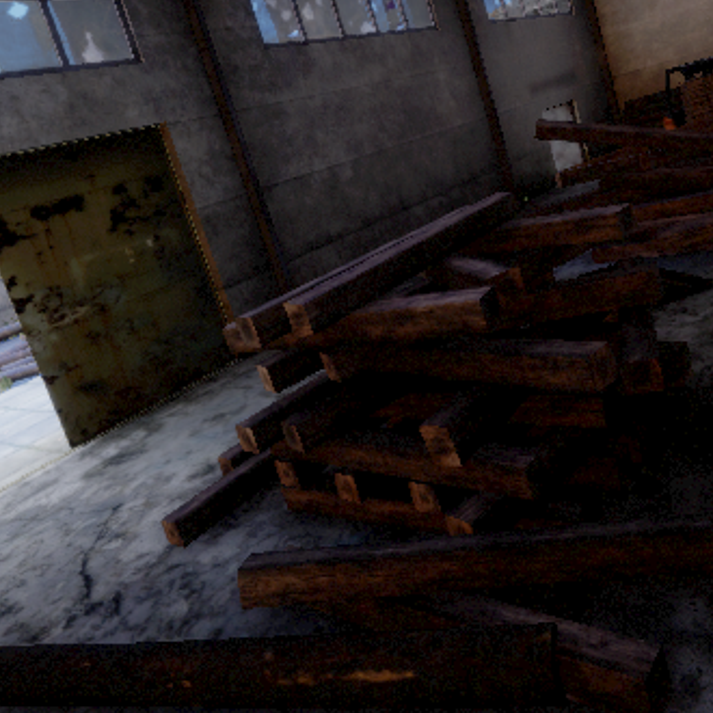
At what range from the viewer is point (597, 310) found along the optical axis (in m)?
5.33

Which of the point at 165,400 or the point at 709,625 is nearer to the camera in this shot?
the point at 709,625

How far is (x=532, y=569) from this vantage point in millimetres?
3955

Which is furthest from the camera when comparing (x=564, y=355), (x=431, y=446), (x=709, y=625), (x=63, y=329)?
(x=63, y=329)

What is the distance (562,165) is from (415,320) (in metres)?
18.7

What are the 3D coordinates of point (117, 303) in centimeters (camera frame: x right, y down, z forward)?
(-334, -84, 1018)

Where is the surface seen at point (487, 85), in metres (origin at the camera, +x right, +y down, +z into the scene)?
(3.28, -6.81, 16.20)

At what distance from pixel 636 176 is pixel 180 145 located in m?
7.38

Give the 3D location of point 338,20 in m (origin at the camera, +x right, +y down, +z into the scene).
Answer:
(-0.36, -6.74, 13.01)

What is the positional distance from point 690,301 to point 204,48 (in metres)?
8.19

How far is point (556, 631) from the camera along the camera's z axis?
3.51 meters

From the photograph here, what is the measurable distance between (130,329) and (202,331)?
1.17m

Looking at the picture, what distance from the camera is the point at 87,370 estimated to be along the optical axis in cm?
991

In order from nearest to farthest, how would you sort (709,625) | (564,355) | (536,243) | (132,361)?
(709,625), (564,355), (536,243), (132,361)

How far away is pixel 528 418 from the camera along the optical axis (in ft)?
16.8

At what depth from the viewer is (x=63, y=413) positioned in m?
9.71

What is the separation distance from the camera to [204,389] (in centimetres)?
1056

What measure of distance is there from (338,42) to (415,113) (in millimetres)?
2509

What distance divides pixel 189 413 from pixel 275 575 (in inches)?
228

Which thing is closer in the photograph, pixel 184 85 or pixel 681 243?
pixel 681 243

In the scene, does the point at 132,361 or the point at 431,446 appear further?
the point at 132,361

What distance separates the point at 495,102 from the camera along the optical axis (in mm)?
16907

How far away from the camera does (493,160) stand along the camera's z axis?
16.8 meters
